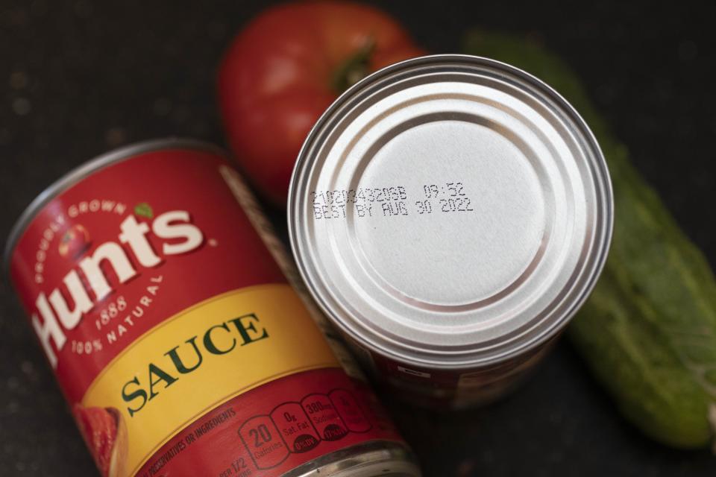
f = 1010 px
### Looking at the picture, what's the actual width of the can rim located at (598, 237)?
Approximately 3.0 inches

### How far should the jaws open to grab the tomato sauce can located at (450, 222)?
Approximately 3.1 inches

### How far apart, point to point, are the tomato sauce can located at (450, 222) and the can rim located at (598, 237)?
Approximately 1.4 inches

